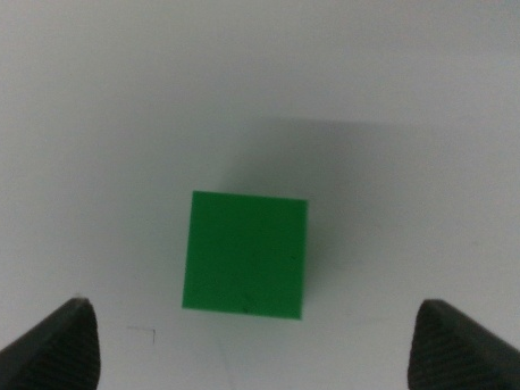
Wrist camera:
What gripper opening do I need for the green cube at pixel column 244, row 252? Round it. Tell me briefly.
Looks like 2 in.
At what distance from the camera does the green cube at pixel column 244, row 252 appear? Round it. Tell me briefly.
Estimated at 8 in.
